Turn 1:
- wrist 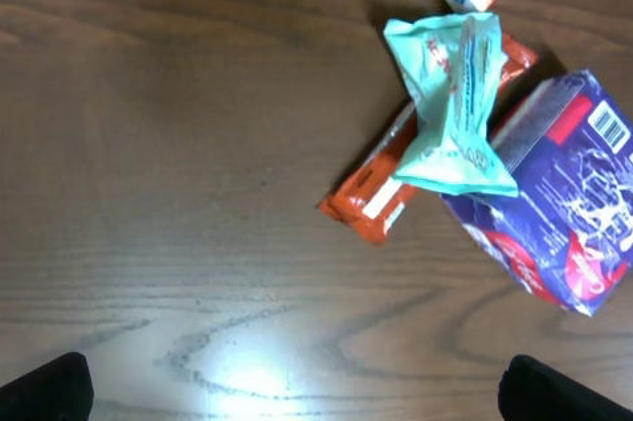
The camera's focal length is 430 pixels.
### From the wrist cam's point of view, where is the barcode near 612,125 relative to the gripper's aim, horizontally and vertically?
212 mm right; 9 mm up

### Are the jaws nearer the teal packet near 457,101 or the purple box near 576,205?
the teal packet

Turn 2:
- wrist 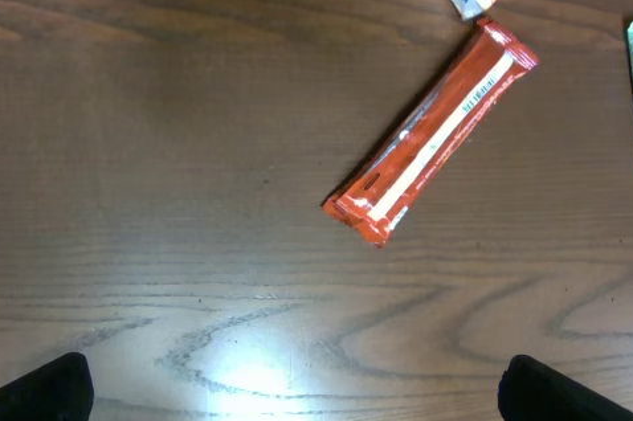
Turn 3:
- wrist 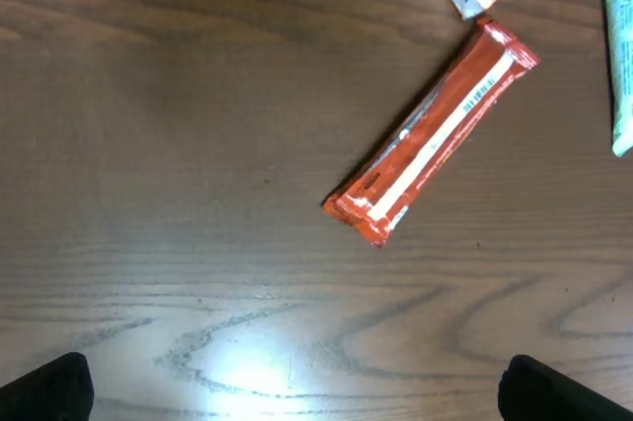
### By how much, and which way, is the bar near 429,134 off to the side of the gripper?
94 mm right

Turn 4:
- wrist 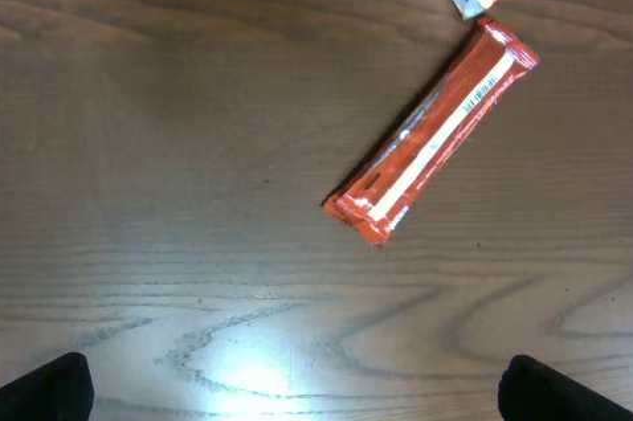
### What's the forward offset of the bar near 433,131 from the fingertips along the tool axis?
224 mm

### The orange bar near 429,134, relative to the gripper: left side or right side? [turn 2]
right

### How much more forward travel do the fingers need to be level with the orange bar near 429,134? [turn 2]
222 mm

